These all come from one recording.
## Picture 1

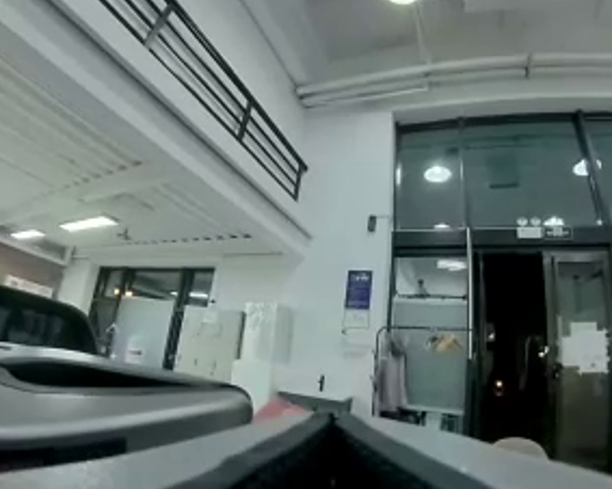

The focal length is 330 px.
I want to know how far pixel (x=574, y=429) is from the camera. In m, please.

2.45m

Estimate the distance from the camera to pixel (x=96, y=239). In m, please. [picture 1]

5.08m

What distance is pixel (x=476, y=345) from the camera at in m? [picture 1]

3.18m

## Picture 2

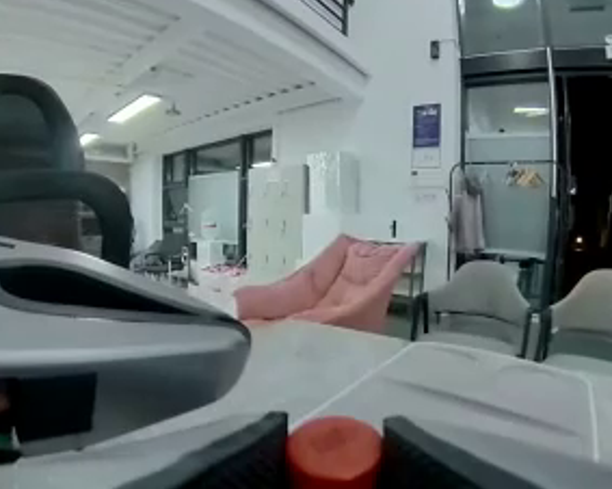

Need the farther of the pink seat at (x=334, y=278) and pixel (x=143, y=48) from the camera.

pixel (x=143, y=48)

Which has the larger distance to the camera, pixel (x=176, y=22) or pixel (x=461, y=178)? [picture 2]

pixel (x=461, y=178)

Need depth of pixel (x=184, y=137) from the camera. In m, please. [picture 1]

2.34m

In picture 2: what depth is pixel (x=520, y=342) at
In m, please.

1.25m

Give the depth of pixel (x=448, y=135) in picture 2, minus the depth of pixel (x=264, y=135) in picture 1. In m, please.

-0.62m

